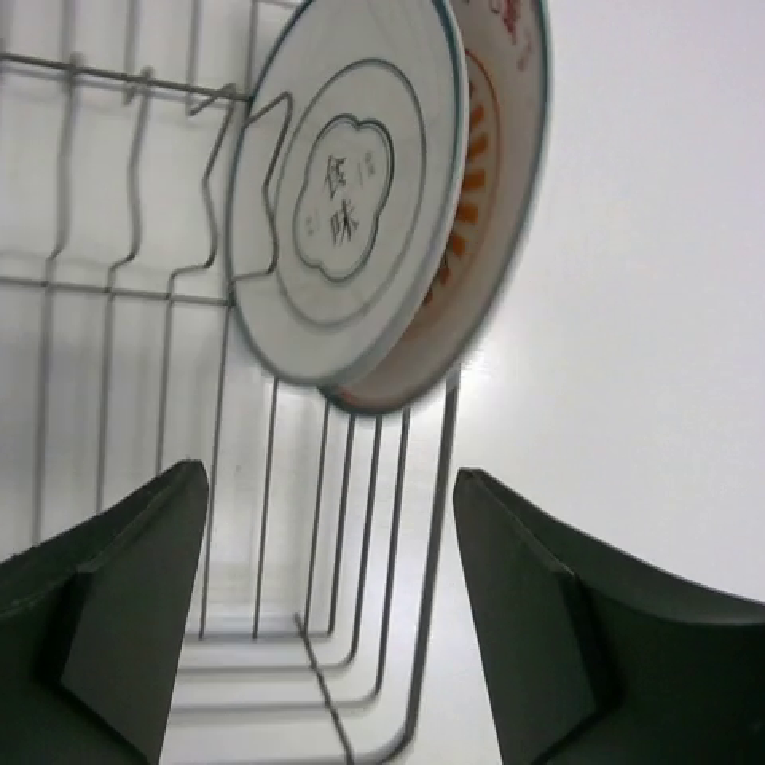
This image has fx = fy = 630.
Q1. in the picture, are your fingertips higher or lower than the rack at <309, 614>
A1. higher

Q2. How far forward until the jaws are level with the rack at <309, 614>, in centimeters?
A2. around 7 cm

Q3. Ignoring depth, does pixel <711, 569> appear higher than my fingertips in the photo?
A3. no

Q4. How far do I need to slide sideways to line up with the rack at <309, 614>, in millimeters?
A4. 13 mm to the left

